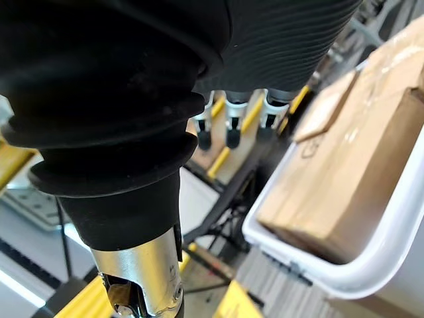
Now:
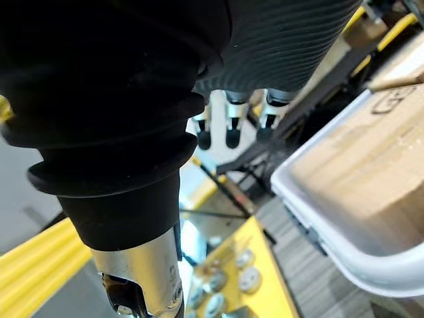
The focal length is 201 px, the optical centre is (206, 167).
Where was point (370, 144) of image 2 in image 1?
[309, 181]
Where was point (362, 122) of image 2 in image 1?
[297, 166]
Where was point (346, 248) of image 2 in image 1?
[323, 268]
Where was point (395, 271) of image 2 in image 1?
[364, 273]
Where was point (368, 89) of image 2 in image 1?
[294, 142]
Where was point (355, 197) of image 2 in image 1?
[313, 222]
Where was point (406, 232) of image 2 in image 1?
[359, 239]
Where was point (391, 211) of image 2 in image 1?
[342, 226]
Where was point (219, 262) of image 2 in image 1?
out of view
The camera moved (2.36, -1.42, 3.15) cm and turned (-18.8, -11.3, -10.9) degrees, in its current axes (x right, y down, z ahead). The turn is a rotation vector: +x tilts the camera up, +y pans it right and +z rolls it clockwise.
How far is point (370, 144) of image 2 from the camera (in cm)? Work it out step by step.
Match in image 1: (309, 181)
Lens distortion: small
Without the rotation = (309, 181) rotated by (18.8, 11.3, 10.9) degrees = (369, 138)
Disparity in y = 138 - 144 = -6 px, too small to triangulate
Depth by eye ~ 28.4 cm
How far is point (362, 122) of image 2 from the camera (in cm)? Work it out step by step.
Match in image 1: (297, 166)
Lens distortion: small
Without the rotation = (297, 166) rotated by (18.8, 11.3, 10.9) degrees = (361, 118)
Disparity in y = 118 - 122 = -4 px, too small to triangulate
Depth by eye ~ 38.1 cm
